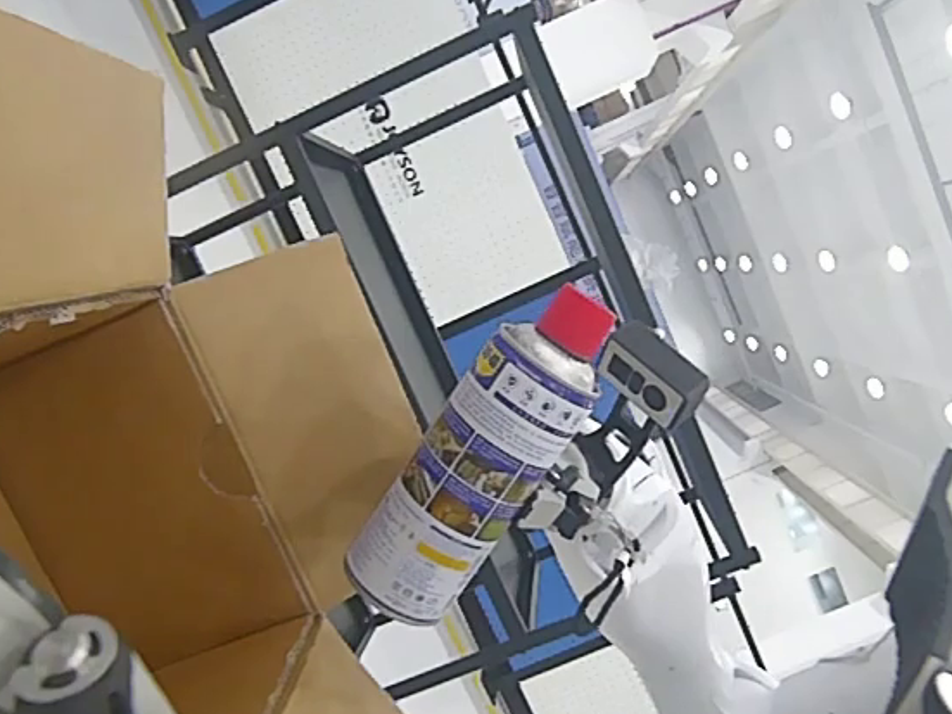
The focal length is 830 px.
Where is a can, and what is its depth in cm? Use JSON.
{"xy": [527, 391], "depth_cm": 40.3}
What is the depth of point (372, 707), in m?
0.535
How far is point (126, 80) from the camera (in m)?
0.414
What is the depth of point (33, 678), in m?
0.078
